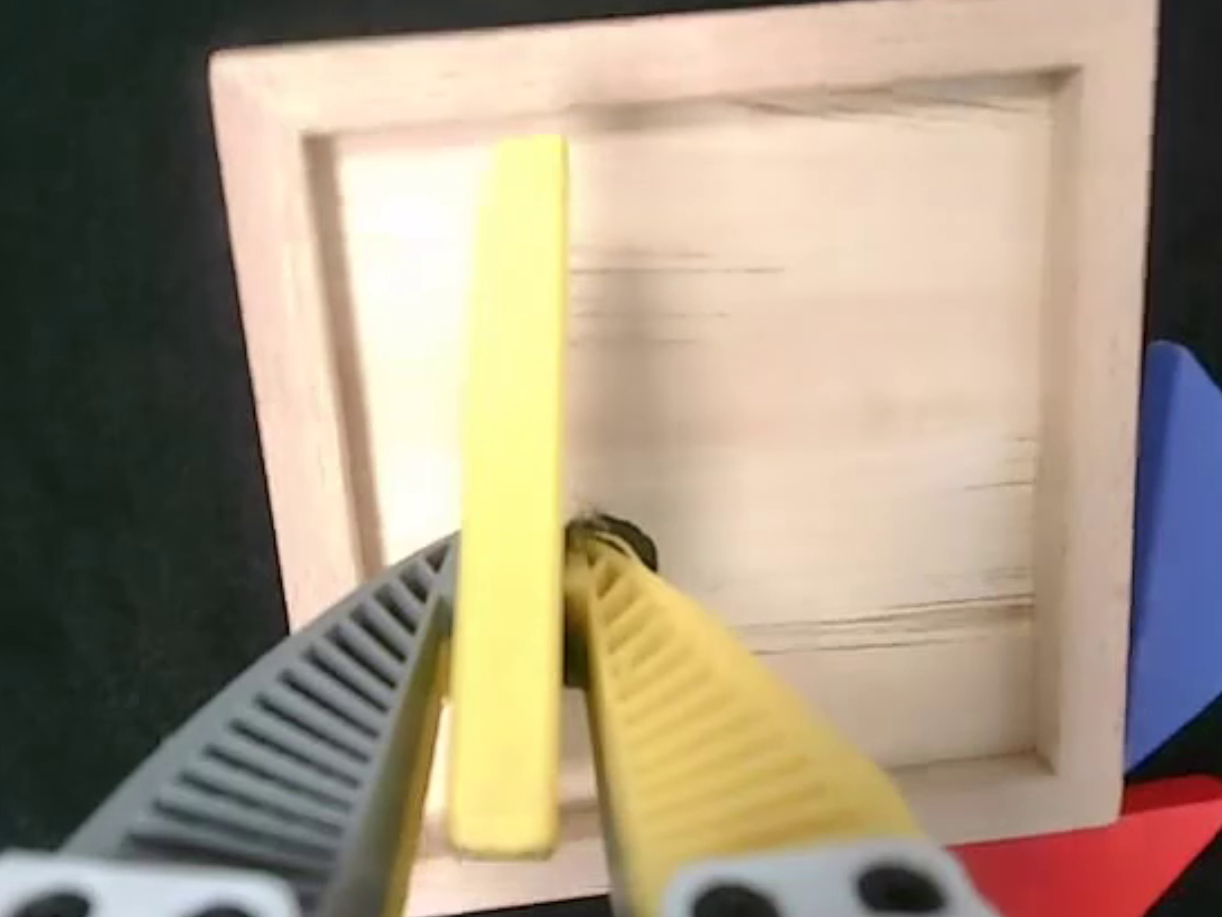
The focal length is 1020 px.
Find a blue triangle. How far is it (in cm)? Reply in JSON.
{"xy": [1198, 557], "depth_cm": 15.2}
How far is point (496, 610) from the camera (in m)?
0.103
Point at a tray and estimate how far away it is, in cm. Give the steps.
Position in the image: (1104, 332)
Opposite edges: (267, 471), (1136, 402)
Size in pixels = sqrt((1136 - 267)**2 + (471 - 402)**2) = 872 px
Actual size ~ 11.9 cm
Depth = focal length * actual size / size in pixels = 1020 * 11.9 / 872 = 13.9 cm
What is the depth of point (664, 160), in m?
0.135
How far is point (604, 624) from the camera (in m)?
0.111
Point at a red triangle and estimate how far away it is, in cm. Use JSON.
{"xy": [1108, 853], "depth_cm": 16.2}
